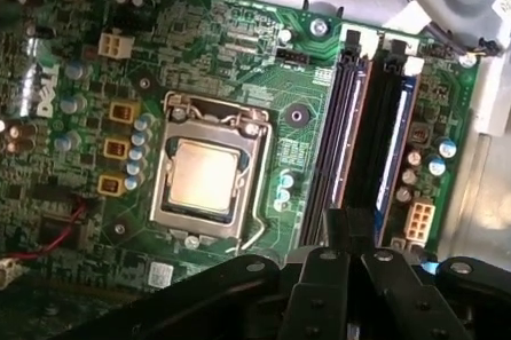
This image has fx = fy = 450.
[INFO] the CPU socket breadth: 0.051 m
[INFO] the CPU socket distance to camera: 0.216 m
